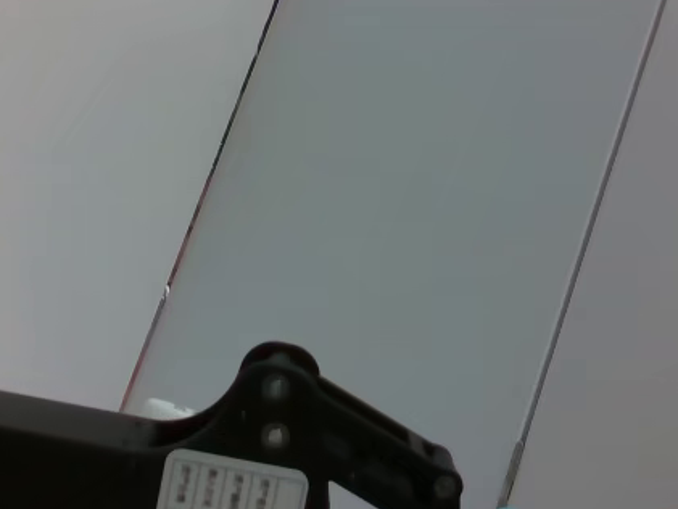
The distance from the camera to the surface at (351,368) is 67.0 cm.
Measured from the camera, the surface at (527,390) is 56.7 cm away.
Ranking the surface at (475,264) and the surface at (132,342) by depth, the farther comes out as the surface at (132,342).
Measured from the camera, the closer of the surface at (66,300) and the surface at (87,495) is the surface at (87,495).
